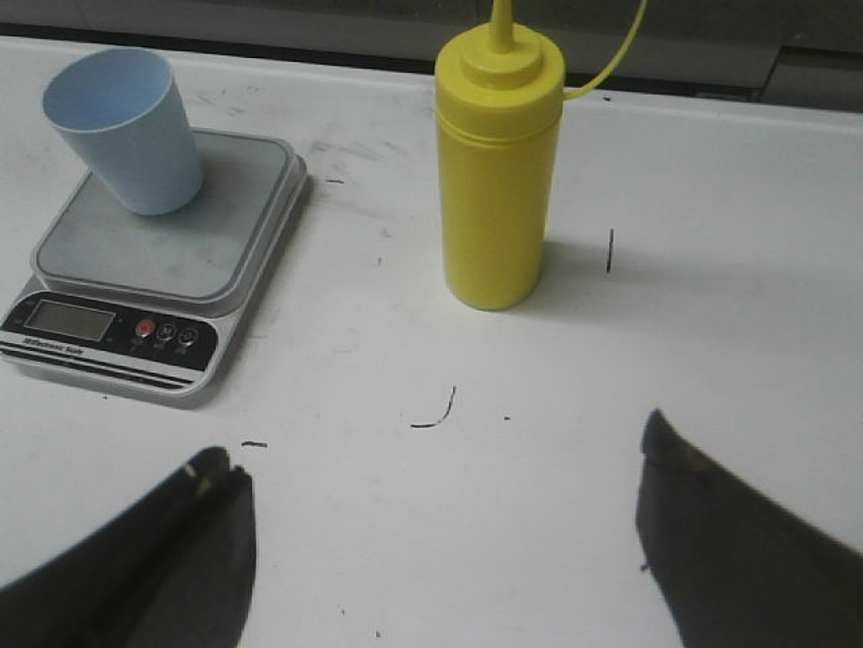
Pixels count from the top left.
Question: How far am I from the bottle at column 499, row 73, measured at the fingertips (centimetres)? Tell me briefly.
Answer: roughly 22.5 centimeters

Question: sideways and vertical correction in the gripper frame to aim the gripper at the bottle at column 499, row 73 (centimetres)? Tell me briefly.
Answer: Move 2.7 centimeters to the right and 6.4 centimeters up.

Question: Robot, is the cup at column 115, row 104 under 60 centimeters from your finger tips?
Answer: yes

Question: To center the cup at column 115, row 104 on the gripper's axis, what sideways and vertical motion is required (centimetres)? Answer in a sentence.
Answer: Move the gripper 20.1 centimeters to the left and 4.3 centimeters up.

